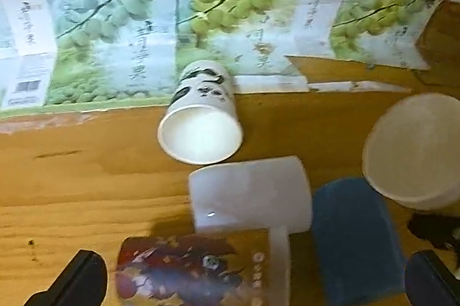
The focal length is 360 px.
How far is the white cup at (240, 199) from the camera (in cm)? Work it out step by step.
Real size ~ 9.2 cm
Edges: (191, 205), (310, 192)
Apparent size = sqrt((310 - 191)**2 + (205 - 192)**2) = 120 px
Distance = focal length * real size / apparent size = 360 * 9.2 / 120 = 27.6 cm
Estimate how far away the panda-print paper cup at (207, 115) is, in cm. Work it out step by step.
Real size ~ 6.6 cm
Edges: (171, 100), (241, 130)
Apparent size = sqrt((241 - 171)**2 + (130 - 100)**2) = 76 px
Distance = focal length * real size / apparent size = 360 * 6.6 / 76 = 31.3 cm
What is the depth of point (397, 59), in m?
0.496
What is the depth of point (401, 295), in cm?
29.1
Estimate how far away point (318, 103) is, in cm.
41.6
